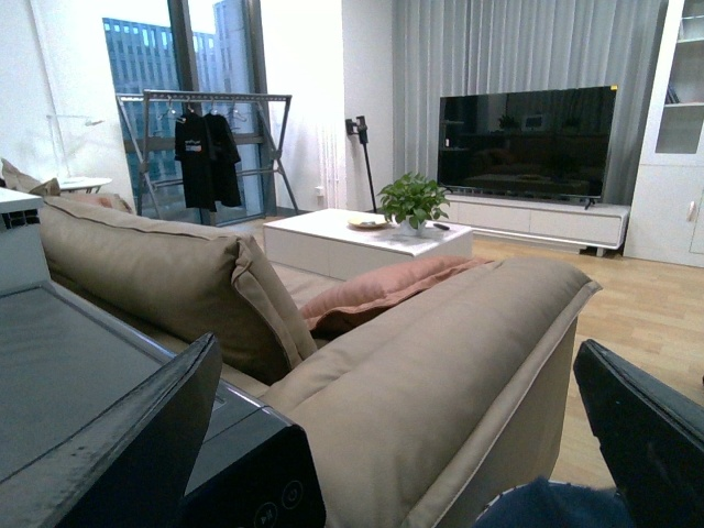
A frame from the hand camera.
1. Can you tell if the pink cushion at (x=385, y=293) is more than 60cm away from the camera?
Yes
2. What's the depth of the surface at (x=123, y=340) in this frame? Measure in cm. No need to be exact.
45
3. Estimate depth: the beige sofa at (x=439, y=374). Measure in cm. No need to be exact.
60
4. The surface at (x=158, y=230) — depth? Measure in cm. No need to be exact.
79
